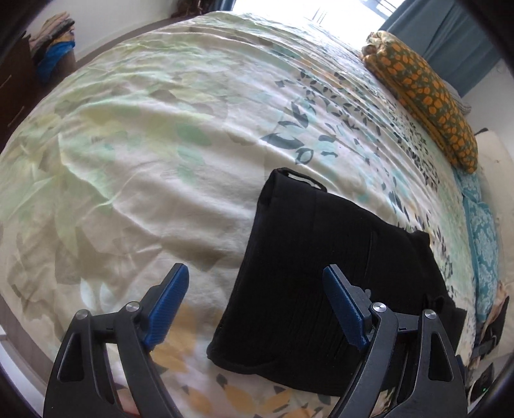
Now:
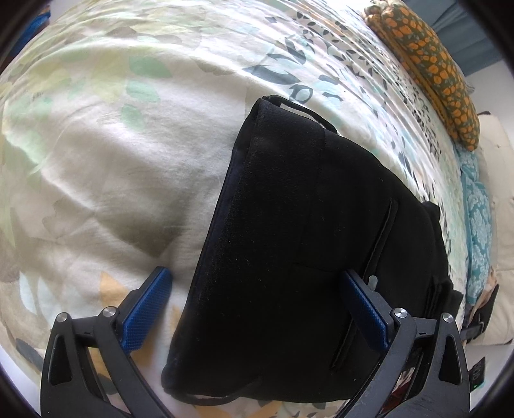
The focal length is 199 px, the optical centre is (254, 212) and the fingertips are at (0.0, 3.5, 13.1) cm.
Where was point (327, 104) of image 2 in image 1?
[324, 161]
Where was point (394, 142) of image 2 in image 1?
[384, 184]
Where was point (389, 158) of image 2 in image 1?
[378, 199]
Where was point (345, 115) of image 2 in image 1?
[339, 169]
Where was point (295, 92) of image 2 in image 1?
[300, 155]
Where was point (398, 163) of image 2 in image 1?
[388, 201]
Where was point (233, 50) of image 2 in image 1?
[252, 120]
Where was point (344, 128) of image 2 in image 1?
[337, 180]
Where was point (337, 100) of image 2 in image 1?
[333, 157]
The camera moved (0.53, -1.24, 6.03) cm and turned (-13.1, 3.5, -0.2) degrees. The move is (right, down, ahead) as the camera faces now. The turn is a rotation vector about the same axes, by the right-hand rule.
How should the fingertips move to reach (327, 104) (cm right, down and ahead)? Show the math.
Same point in image 1: (324, 161)
Lens distortion: too large to triangulate
Depth ≈ 17.0 cm
Right of the camera ≈ 7.4 cm
Down from the camera ≈ -11.0 cm
From the fingertips = (right, down, depth) − fingertips = (7.4, -11.0, 17.0) − (0.0, 3.5, 13.1) = (7.4, -14.5, 3.9) cm
Is that point where the fingertips would close? no
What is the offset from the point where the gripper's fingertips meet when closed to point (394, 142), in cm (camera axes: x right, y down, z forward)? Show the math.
Same point in image 1: (384, 184)
Lens distortion: too large to triangulate
Depth ≈ 22.4 cm
Right of the camera ≈ 20.3 cm
Down from the camera ≈ -10.2 cm
From the fingertips = (right, down, depth) − fingertips = (20.3, -10.2, 22.4) − (0.0, 3.5, 13.1) = (20.3, -13.7, 9.3) cm
Is that point where the fingertips would close? no
